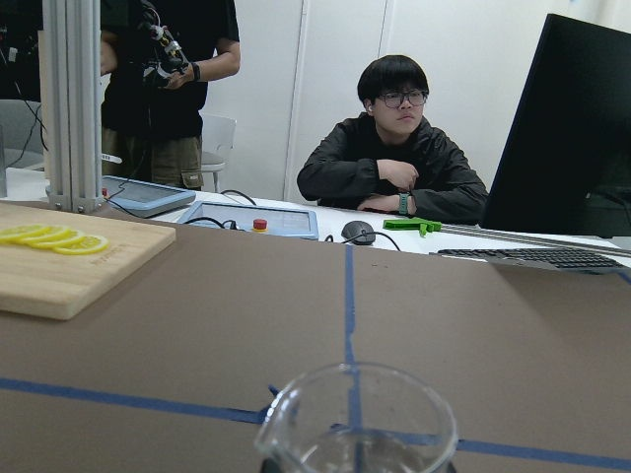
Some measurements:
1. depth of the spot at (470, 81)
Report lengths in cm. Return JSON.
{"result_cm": 241.9}
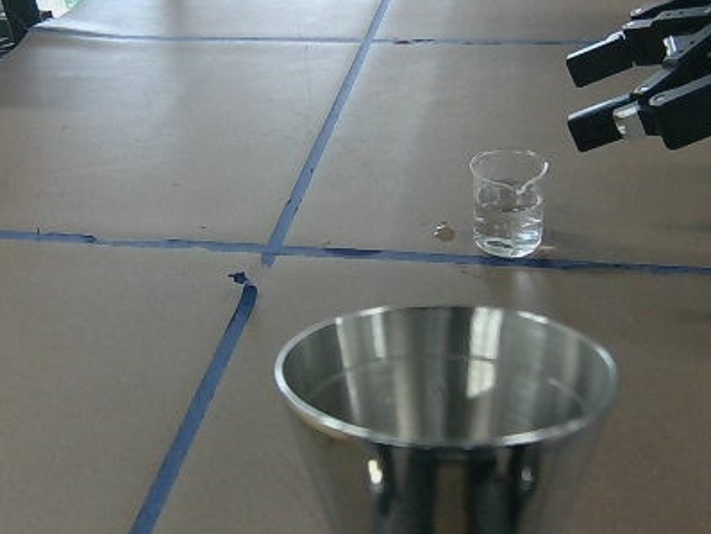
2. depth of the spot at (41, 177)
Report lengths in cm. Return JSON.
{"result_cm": 68.0}
